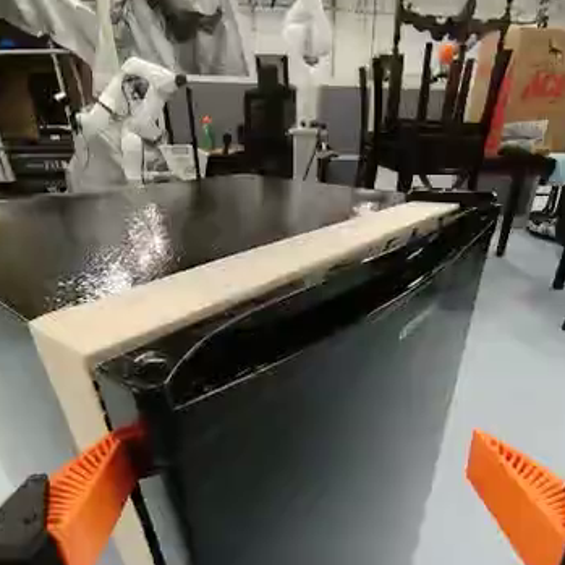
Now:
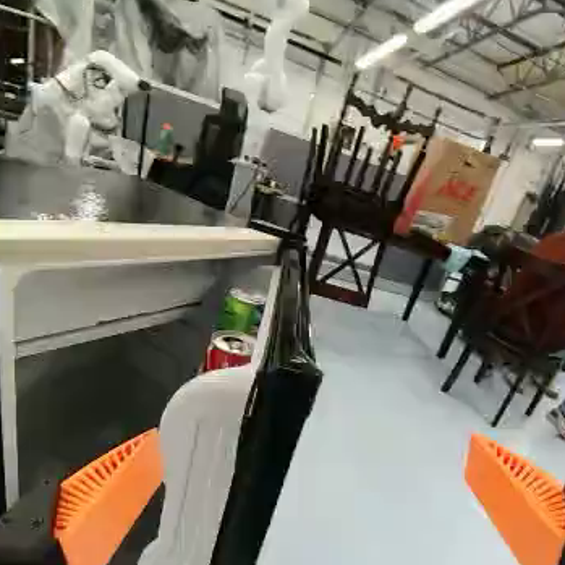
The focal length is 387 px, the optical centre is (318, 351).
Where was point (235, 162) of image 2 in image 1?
[293, 133]
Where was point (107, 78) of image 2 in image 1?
[143, 86]
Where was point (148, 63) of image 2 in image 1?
[171, 58]
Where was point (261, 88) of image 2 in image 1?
[303, 39]
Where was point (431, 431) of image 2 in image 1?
out of view
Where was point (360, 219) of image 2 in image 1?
[441, 155]
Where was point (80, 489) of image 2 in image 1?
moved
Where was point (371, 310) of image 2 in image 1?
hidden
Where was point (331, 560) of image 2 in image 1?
hidden
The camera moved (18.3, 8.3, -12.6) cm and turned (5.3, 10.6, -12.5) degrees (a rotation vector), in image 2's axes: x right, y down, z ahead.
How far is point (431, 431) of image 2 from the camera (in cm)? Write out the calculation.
Same point in image 1: out of view, so can't triangulate
Depth: about 186.4 cm
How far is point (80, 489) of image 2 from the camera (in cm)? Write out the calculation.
Same point in image 1: it moved, so can't triangulate
Depth: about 13.4 cm
